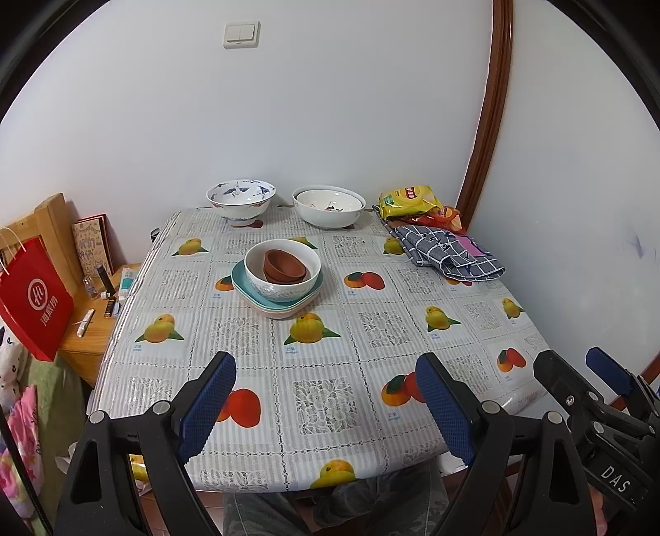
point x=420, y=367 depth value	11.0 centimetres.
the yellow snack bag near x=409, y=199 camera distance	67.7 centimetres.
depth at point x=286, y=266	43.1 centimetres.
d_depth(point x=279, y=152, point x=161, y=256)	14.9 centimetres.
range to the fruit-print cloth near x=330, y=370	34.2 centimetres.
